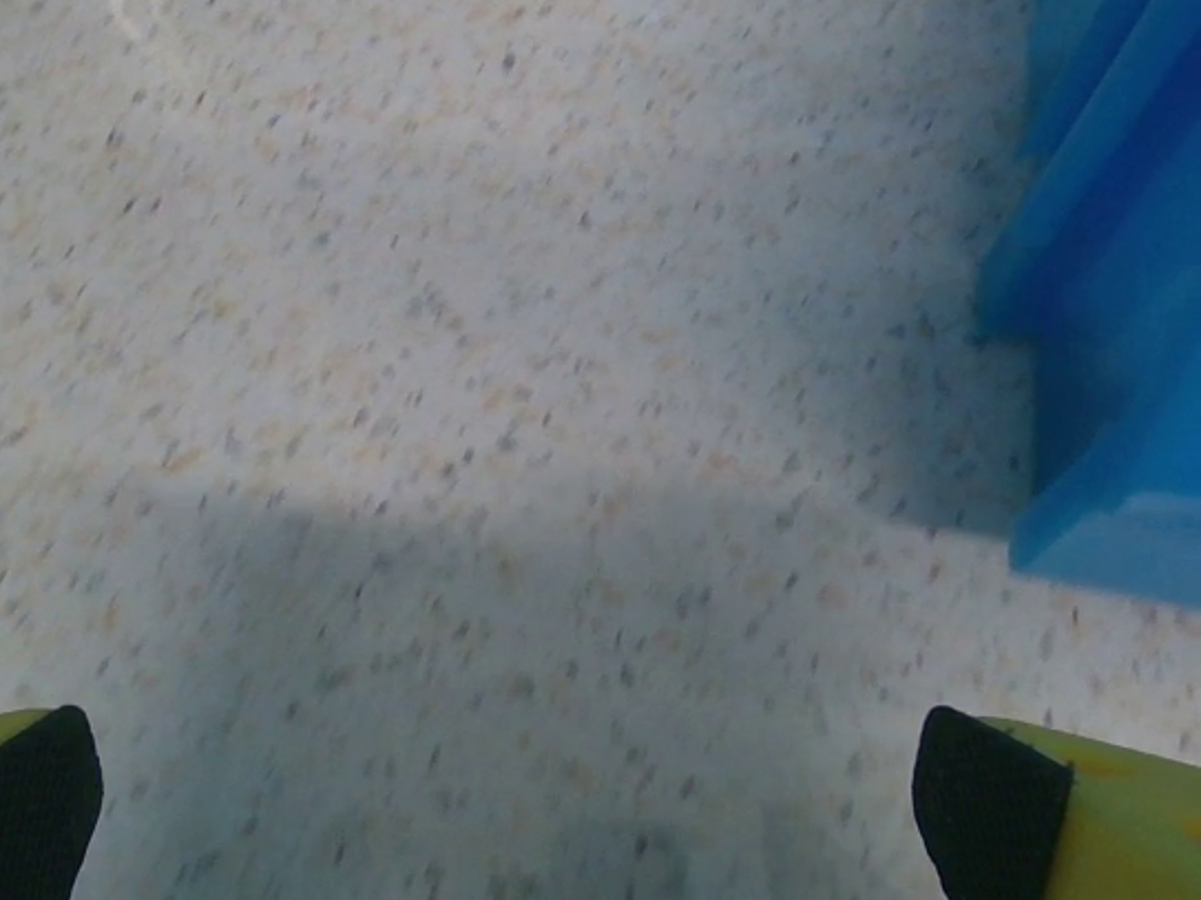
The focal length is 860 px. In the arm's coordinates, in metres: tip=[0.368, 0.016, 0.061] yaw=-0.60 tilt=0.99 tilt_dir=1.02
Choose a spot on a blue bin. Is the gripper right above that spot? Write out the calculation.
Blue bin: at (1113, 315)
Going straight down, the gripper lands at: (529, 817)
Gap right in the image ≈ 0.091 m
Gap up in the image ≈ 0.065 m
Image right, in the arm's axes = (cos(yaw), sin(yaw)) = (cos(-0.60), sin(-0.60)) = (0.825, -0.565)
Image up, in the arm's axes = (-sin(yaw), cos(yaw)) = (0.565, 0.825)
Move = gap right · image right + gap up · image up = 0.091 · (0.825, -0.565) + 0.065 · (0.565, 0.825) = (0.112, 0.002) m
Goal = tip + move = (0.368, 0.016) + (0.112, 0.002) = (0.480, 0.018) m
Length of the move = √(0.112² + 0.002²) = 0.112 m
Lined up (within 0.02 m)? 0.112 ≥ 0.02, so no
